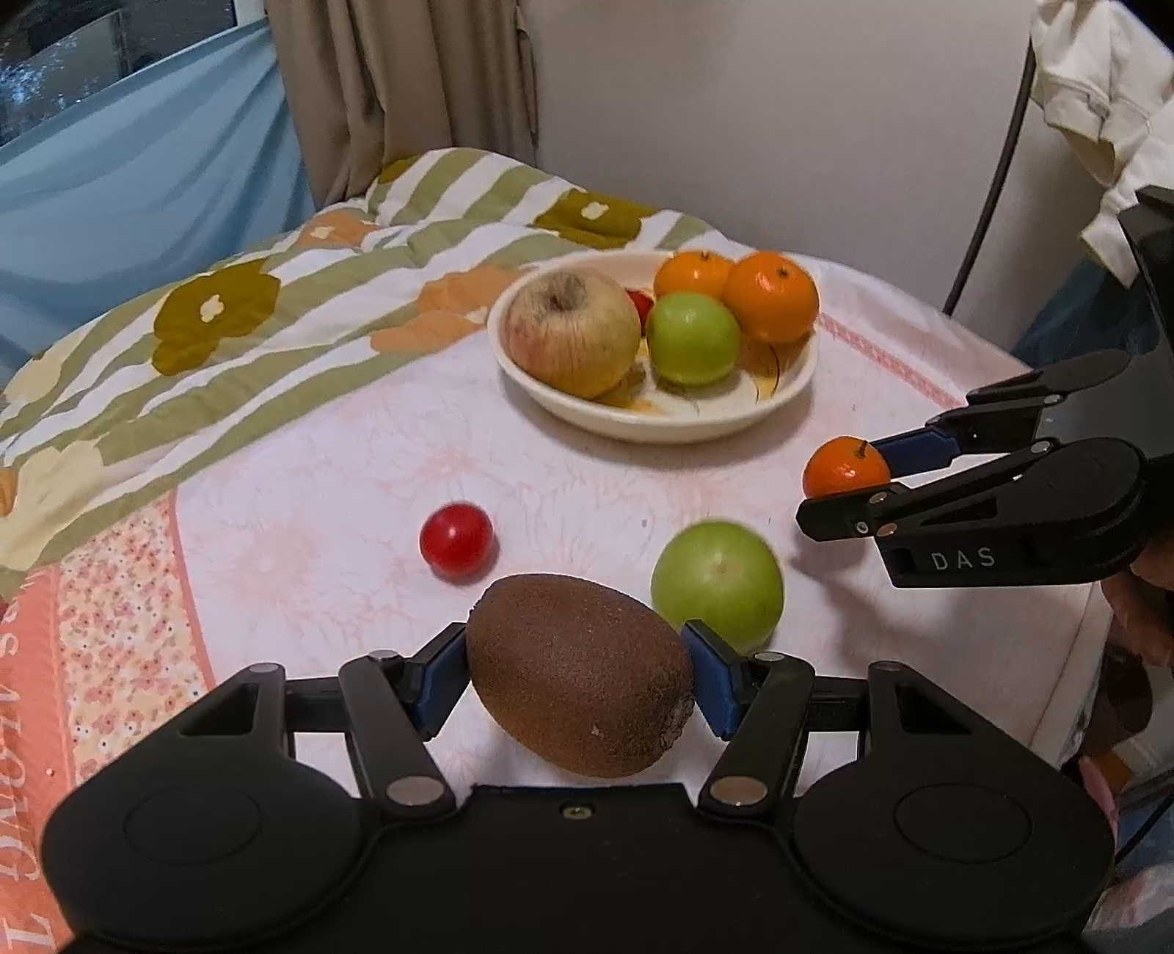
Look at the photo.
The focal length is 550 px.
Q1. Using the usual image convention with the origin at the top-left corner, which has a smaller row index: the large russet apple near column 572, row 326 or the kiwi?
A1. The large russet apple

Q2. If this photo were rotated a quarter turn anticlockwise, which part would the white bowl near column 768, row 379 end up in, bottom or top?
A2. Top

